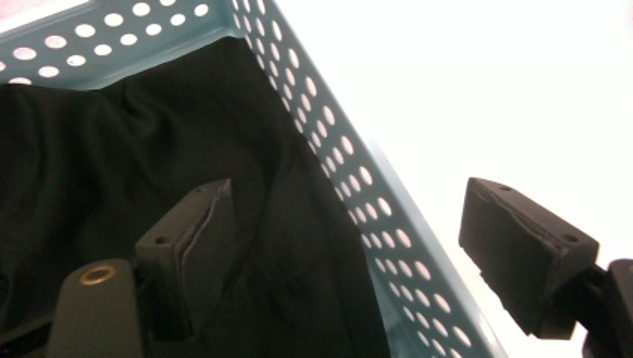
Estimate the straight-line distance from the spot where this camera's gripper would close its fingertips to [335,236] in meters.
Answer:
0.069

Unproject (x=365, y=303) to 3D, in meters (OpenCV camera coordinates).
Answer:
(0.026, 0.067, 0.175)

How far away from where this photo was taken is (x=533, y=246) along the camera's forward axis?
71mm

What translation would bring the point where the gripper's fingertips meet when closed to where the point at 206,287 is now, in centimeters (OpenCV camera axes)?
(-3.5, 1.8, -3.7)

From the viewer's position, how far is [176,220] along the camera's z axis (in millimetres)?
74

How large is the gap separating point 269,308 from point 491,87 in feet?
0.713

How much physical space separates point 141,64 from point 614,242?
0.344 metres

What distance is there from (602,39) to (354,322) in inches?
11.73

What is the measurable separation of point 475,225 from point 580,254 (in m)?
0.028

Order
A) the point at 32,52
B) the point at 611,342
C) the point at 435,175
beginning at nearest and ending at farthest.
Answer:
the point at 611,342
the point at 32,52
the point at 435,175

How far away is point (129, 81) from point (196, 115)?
44 millimetres

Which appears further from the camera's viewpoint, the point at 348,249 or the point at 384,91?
the point at 384,91

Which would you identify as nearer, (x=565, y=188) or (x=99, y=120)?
(x=99, y=120)

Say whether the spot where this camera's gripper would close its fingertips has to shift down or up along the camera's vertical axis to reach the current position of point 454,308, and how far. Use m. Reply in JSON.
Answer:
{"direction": "down", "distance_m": 0.041}

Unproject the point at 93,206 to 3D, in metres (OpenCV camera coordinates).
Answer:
(-0.114, 0.014, 0.164)

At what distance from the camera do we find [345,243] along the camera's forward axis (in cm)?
17.7

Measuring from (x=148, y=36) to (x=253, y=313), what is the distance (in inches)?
6.60

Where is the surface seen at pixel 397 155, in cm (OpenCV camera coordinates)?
(5.5, -1.6, 21.8)

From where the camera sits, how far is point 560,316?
6.9cm

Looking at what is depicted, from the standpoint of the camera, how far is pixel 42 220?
0.506 feet

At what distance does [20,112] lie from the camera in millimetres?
152

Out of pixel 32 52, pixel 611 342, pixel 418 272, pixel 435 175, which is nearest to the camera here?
pixel 611 342

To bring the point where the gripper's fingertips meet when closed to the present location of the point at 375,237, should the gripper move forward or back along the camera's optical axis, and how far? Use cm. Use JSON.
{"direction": "forward", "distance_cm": 4.8}

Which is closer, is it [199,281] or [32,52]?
[199,281]

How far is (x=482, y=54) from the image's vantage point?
0.242m

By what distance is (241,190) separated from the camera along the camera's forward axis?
17.7cm

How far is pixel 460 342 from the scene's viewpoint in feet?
0.428
